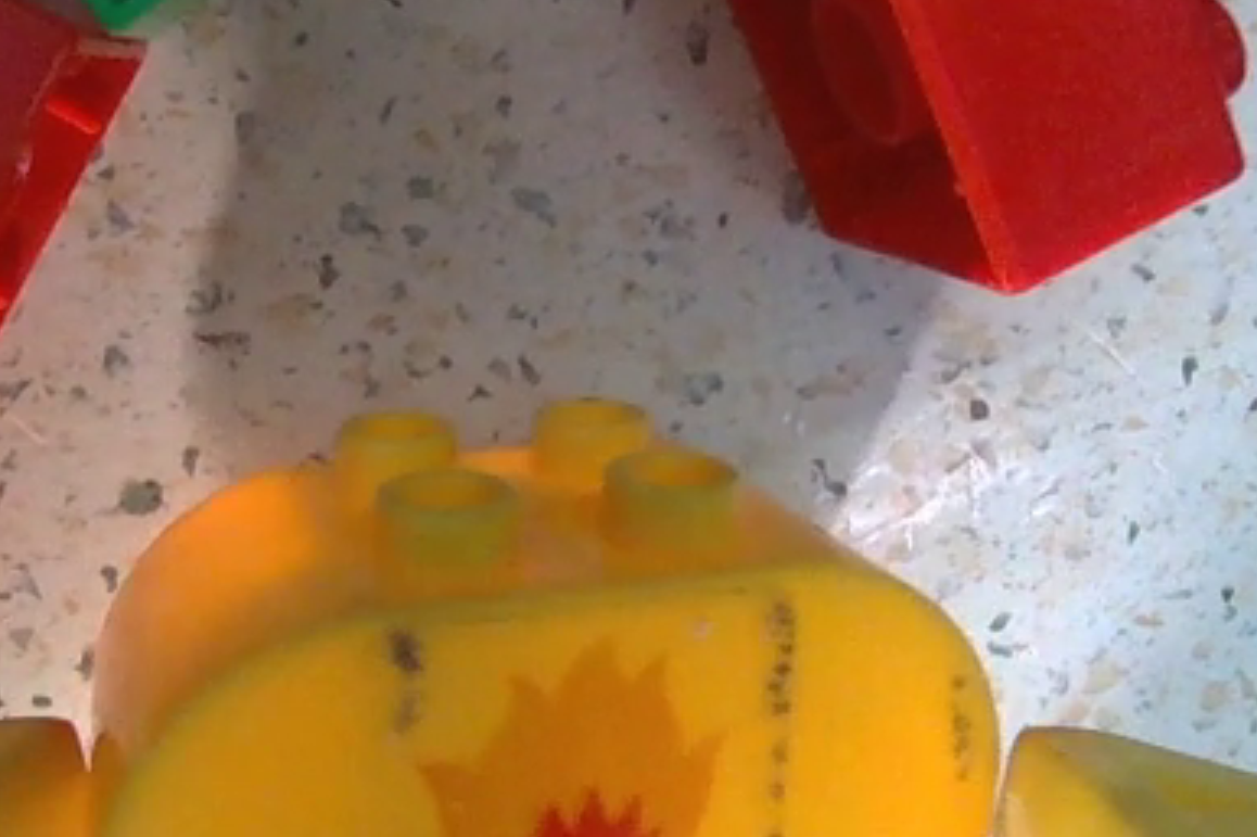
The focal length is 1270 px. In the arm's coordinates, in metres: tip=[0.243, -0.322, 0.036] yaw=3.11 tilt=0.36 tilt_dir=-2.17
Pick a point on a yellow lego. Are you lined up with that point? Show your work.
Yellow lego: pixel (535, 776)
Where the gripper would land: (541, 792)
Offset right in the image ≈ -0.003 m
Offset up in the image ≈ 0.010 m
Image right, in the arm's axes = (cos(yaw), sin(yaw)) = (cos(3.11), sin(3.11)) = (-1.000, 0.032)
Image up, in the arm's axes = (-sin(yaw), cos(yaw)) = (-0.032, -1.000)
Move = offset right × image right + offset up × image up = -0.003 × (-1.000, 0.032) + 0.010 × (-0.032, -1.000) = (0.003, -0.010) m
Target = tip + move = (0.243, -0.322) + (0.003, -0.010) = (0.246, -0.332) m
Length of the move = √(0.003² + (-0.010)²) = 0.010 m
Lined up (within 0.02 m)? 0.010 < 0.02, so yes
